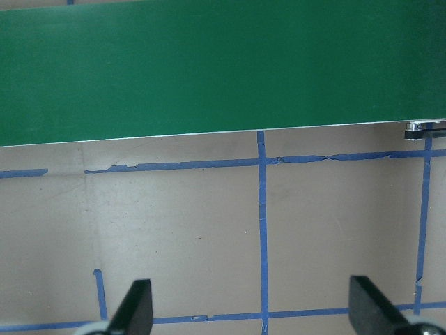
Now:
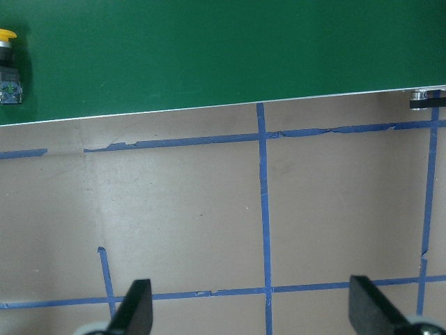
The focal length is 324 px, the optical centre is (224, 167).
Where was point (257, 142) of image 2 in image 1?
[257, 167]
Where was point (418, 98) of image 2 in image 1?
[413, 129]
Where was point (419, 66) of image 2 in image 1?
[414, 100]
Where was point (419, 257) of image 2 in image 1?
[414, 284]
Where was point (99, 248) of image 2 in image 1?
[95, 270]
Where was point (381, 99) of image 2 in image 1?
[377, 129]
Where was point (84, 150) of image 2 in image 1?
[85, 171]
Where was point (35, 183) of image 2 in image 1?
[33, 203]
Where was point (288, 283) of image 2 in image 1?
[284, 308]
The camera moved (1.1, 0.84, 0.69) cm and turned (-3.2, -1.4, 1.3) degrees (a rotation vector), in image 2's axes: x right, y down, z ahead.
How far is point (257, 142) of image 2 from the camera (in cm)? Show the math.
Same point in image 1: (257, 167)
Lens distortion: small
Without the rotation = (257, 167) rotated by (3.2, 1.4, -1.3) degrees = (265, 148)
Disparity in x = 265 - 257 = 8 px, too small to triangulate
Depth ≈ 44.9 cm
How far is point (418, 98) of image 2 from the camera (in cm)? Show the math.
Same point in image 1: (413, 129)
Lens distortion: small
Without the rotation = (413, 129) rotated by (3.2, 1.4, -1.3) degrees = (424, 105)
Disparity in y = 105 - 98 = 7 px, too small to triangulate
Depth ≈ 39.1 cm
